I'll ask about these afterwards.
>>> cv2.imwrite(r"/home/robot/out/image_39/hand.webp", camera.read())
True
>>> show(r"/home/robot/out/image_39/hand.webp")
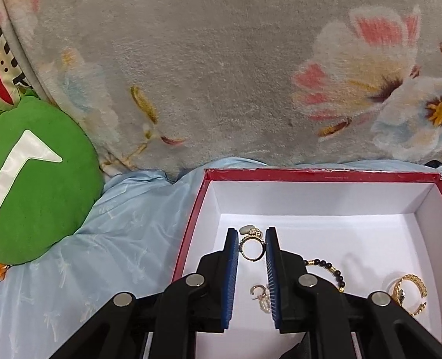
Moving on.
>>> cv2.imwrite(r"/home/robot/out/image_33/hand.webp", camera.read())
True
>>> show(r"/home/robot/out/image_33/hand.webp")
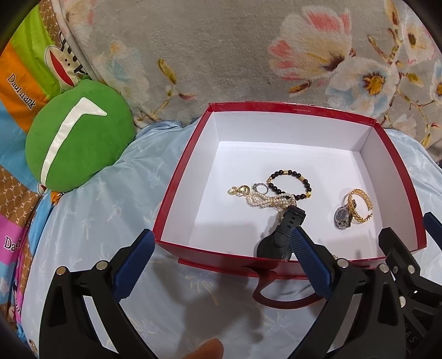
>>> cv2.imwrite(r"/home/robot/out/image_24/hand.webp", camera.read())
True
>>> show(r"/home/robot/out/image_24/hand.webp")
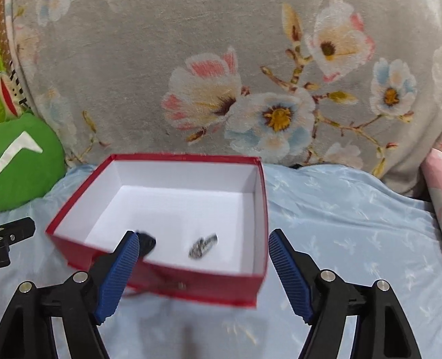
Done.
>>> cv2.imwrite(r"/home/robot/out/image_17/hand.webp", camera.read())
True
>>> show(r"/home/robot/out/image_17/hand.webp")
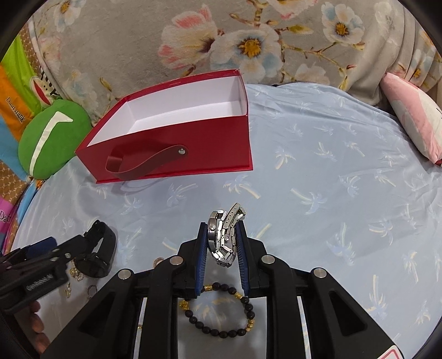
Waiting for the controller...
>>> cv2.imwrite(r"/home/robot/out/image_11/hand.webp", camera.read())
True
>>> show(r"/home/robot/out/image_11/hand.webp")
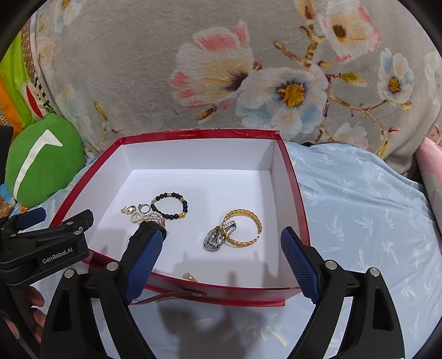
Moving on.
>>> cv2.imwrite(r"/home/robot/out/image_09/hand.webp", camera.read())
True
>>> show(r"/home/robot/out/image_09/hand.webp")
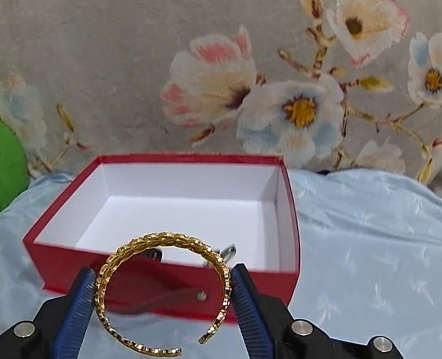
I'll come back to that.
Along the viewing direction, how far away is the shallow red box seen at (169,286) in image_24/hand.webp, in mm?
Seen from the camera, the shallow red box seen at (169,286) in image_24/hand.webp lies at a depth of 234 mm.
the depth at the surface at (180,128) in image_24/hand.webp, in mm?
From the lens, the surface at (180,128) in image_24/hand.webp is about 480 mm away.
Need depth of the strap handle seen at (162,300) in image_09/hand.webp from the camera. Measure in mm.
Measured from the camera, the strap handle seen at (162,300) in image_09/hand.webp is 275 mm away.
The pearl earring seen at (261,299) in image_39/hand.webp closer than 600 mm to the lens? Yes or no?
Yes
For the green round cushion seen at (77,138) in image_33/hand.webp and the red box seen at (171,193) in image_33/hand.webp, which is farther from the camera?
Of the green round cushion seen at (77,138) in image_33/hand.webp and the red box seen at (171,193) in image_33/hand.webp, the one farther from the camera is the green round cushion.
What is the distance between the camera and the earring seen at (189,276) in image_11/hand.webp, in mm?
The range from the camera to the earring seen at (189,276) in image_11/hand.webp is 196 mm.
